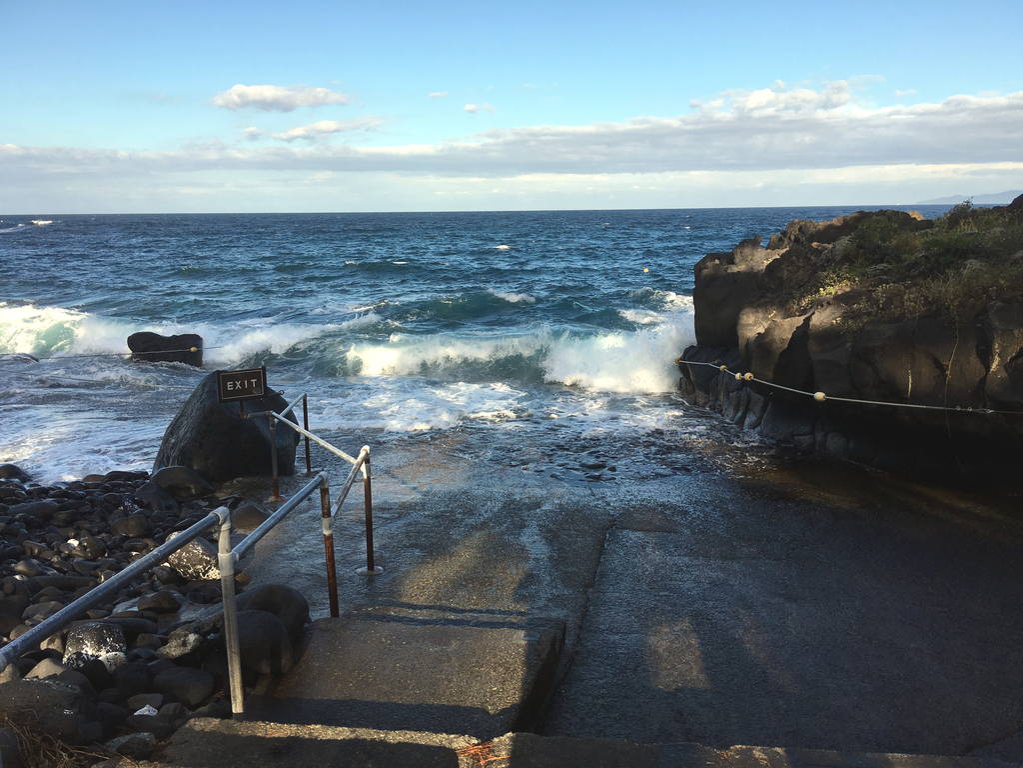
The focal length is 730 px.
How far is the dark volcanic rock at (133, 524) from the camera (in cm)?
733.6
